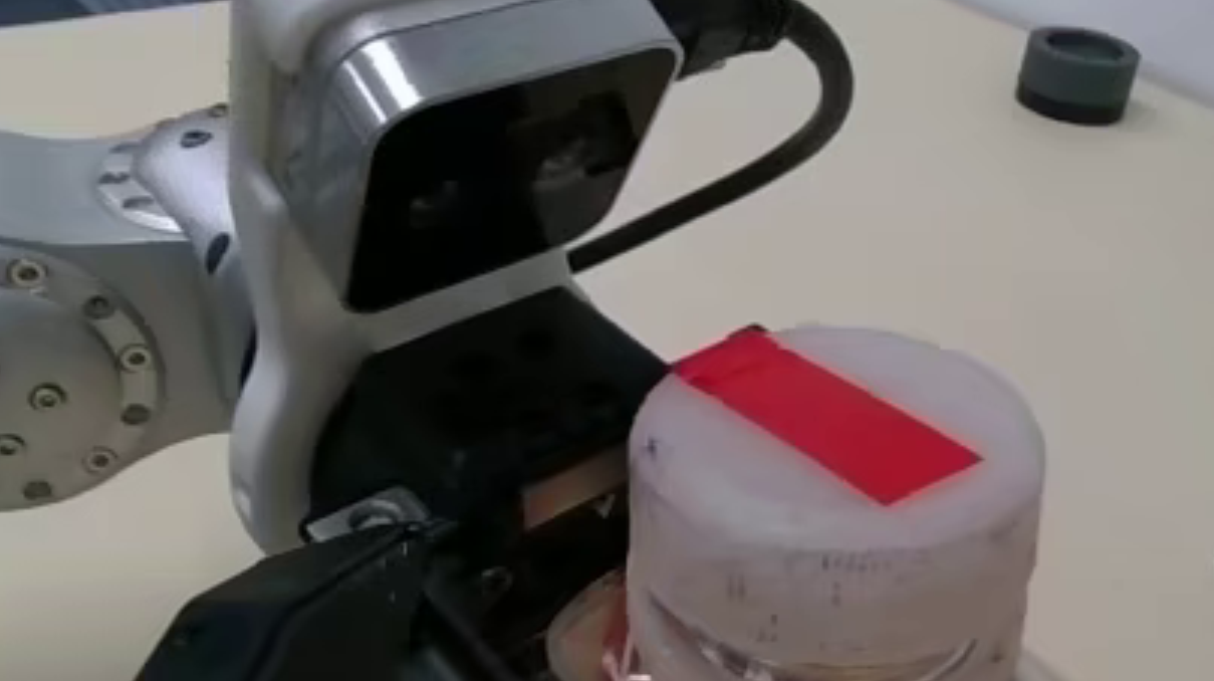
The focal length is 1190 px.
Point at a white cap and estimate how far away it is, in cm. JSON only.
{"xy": [826, 625], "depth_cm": 10.8}
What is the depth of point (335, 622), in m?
0.081
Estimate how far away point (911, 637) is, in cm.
11.0
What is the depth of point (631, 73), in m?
0.142
